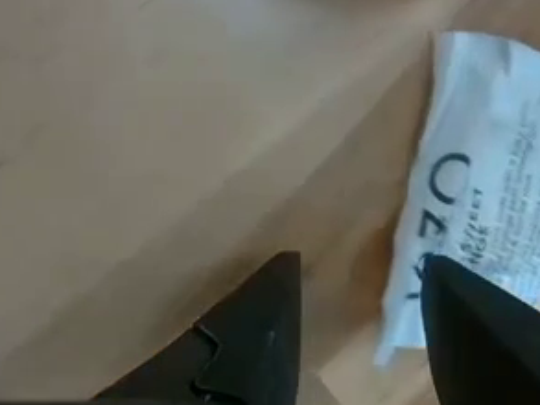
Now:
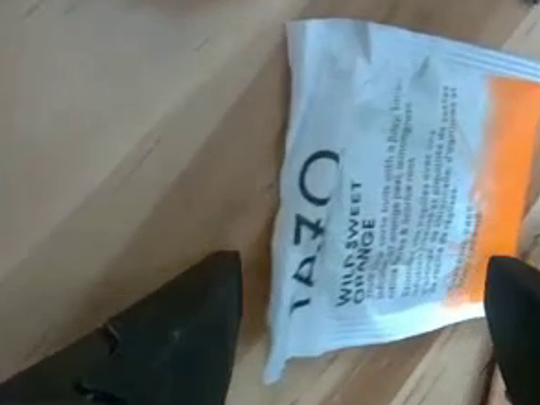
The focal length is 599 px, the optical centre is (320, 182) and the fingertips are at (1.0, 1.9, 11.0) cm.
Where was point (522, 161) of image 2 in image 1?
out of view
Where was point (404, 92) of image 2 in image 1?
[531, 111]
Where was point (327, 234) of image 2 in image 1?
[447, 233]
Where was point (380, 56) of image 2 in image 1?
[518, 72]
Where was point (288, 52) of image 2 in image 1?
[433, 59]
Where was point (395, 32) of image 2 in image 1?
[532, 52]
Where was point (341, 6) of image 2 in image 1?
[484, 23]
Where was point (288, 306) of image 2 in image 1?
[403, 296]
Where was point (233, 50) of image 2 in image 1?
[385, 52]
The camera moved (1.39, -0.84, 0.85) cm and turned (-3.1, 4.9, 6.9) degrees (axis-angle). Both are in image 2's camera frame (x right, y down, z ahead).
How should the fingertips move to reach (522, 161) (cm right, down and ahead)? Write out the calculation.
In image 1: out of view, so can't triangulate
Depth by eye ≈ 14.2 cm
Right of the camera = (x − centre x) × depth / focal length = (522 − 320) × 14.2 / 599 = 4.8 cm
Down from the camera = (y − centre y) × depth / focal length = (161 − 182) × 14.2 / 599 = -0.5 cm
From the fingertips = (right, down, depth) − fingertips = (4.8, -0.5, 14.2) − (1.0, 1.9, 11.0) = (3.8, -2.4, 3.2) cm
Between the fingers? no
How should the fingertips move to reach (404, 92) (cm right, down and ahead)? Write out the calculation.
In image 1: (531, 111)
Lens distortion: small
With the camera's turn undone = (531, 111) rotated by (3.1, -4.9, -6.9) degrees = (465, 59)
Parallax in x = 465 − 404 = 61 px
Pixels from centre = 465 − 320 = 145 px
Depth = (focal length × move right − pixels from centre × move ahead) / parallax = (599 × 1.39 − 145 × 0.85) / 61 = (832.61 − 123.25) / 61 = 709.36 / 61 = 11.6 cm
Right of the camera = (x − centre x) × depth / focal length = (404 − 320) × 11.6 / 599 = 1.6 cm
Down from the camera = (y − centre y) × depth / focal length = (92 − 182) × 11.6 / 599 = -1.7 cm
From the fingertips = (right, down, depth) − fingertips = (1.6, -1.7, 11.6) − (1.0, 1.9, 11.0) = (0.6, -3.6, 0.6) cm
Between the fingers? no
